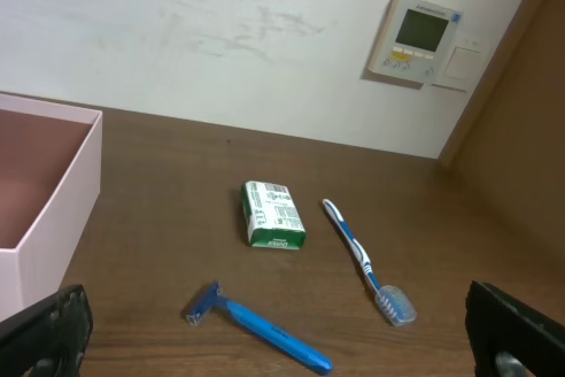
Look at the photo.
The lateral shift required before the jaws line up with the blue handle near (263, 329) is 0.5 cm to the left.
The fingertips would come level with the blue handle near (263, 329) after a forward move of 13.6 cm.
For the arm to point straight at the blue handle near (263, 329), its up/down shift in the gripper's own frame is 15.9 cm down.
